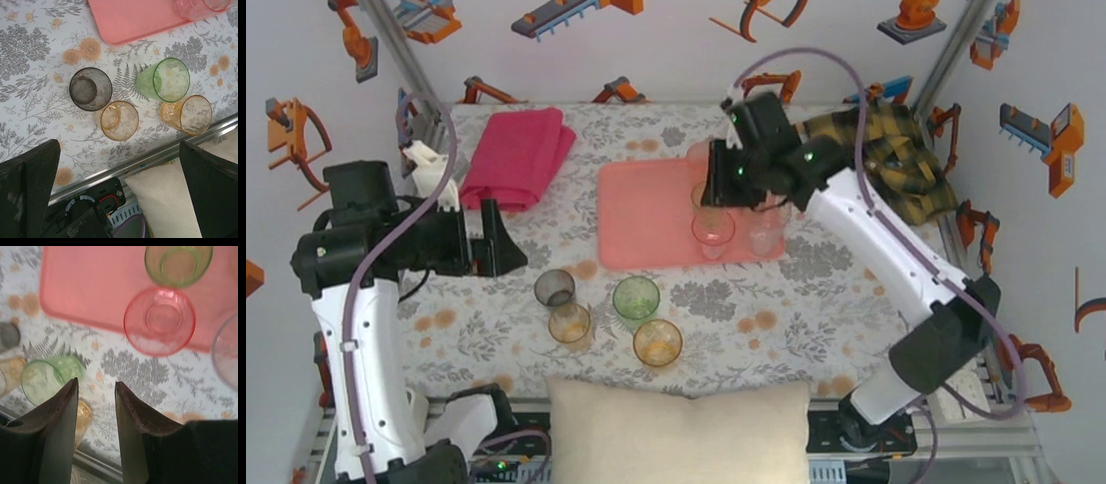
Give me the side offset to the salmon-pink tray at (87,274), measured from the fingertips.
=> 2.0 cm to the left.
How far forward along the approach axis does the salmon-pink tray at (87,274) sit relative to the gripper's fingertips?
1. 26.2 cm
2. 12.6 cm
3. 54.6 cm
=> 1
